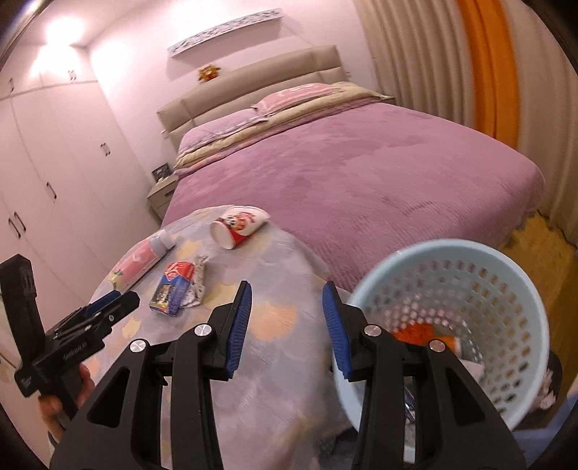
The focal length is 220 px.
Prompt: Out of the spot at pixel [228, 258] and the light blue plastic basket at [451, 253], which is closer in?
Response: the light blue plastic basket at [451, 253]

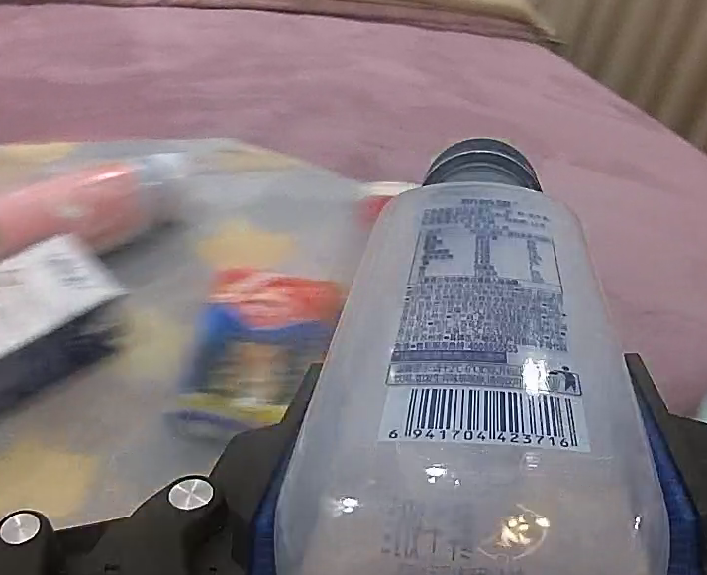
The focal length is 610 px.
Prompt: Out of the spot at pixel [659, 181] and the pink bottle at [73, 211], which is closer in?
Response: the pink bottle at [73, 211]

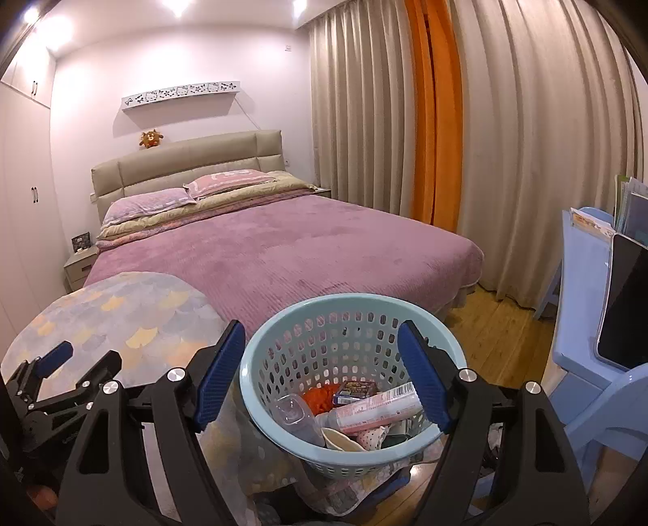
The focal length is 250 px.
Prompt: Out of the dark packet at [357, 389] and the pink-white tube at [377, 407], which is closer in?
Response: the pink-white tube

